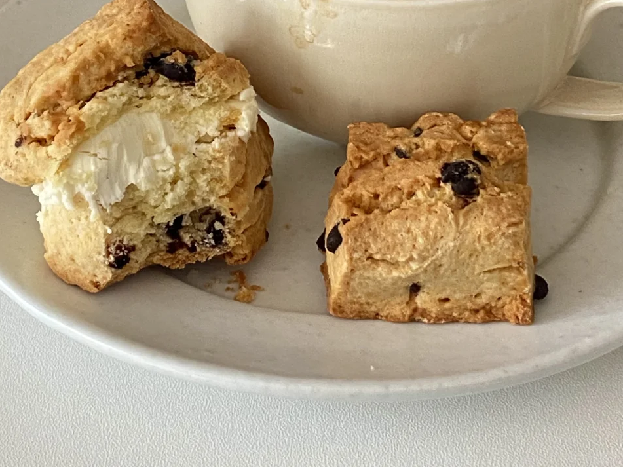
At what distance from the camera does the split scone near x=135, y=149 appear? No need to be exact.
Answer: 37 cm
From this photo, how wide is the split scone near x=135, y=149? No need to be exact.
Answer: 6 cm
